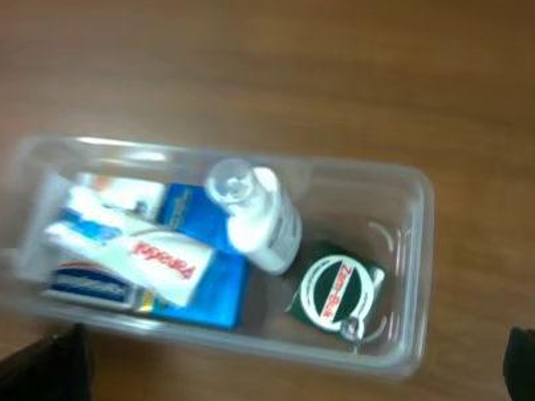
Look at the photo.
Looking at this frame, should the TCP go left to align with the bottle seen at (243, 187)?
Yes
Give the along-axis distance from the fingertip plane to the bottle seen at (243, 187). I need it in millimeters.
It's 154 millimeters.
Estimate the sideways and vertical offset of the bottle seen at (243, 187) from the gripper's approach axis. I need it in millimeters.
Shift 39 millimeters to the left and 32 millimeters down.
